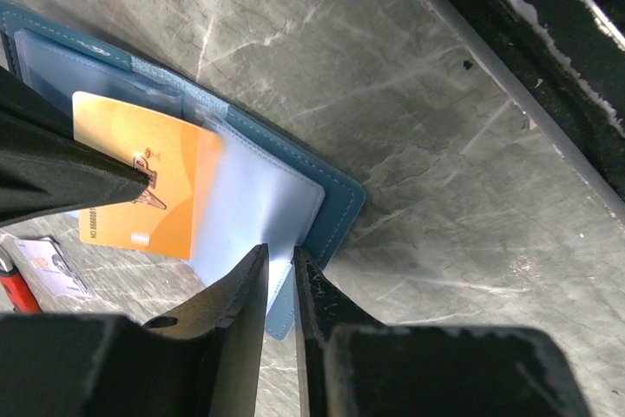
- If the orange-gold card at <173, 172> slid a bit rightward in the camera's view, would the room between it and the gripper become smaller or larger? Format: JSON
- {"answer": "smaller"}
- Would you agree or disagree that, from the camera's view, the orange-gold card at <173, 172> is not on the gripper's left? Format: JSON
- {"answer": "disagree"}
